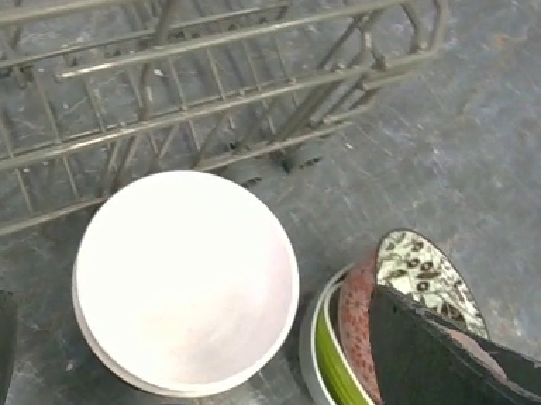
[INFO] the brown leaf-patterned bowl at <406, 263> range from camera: 38cm
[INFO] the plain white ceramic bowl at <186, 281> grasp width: 11cm
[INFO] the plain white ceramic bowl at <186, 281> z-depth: 30cm
